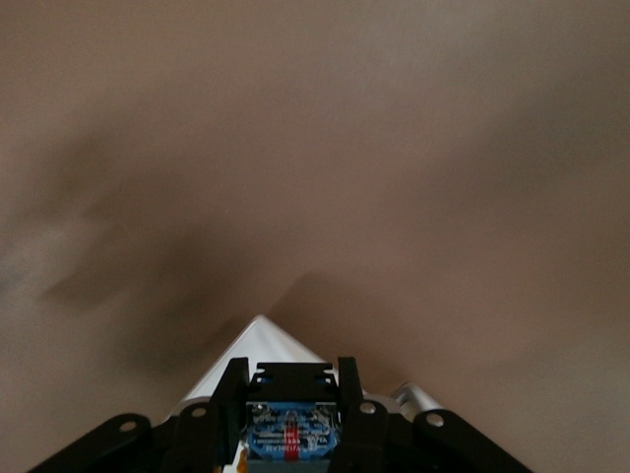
Query: Determine whether the point at x=12, y=230 is positioned farther from the camera than the button near x=291, y=431. Write 1 for yes and 0 for no.
Result: 1
Query: Determine whether the point at x=600, y=400 is positioned farther from the camera than the point at x=280, y=157. Write 1 for yes and 0 for no.
Result: 1
Query: Determine whether the point at x=327, y=321 is positioned farther from the camera than the point at x=230, y=75. Write 1 for yes and 0 for no.
Result: 1
Query: How much is the distance from the point at x=459, y=24 to the button near x=291, y=431 (inches)? Number only.
Result: 14.3
